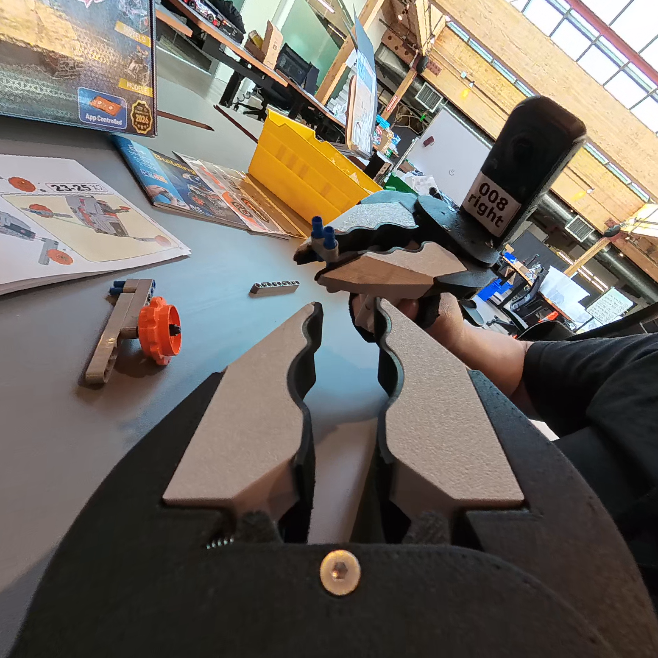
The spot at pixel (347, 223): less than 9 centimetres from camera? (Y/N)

N

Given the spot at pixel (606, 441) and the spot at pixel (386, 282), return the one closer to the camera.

the spot at pixel (386, 282)

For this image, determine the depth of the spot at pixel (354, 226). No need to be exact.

approximately 18 centimetres

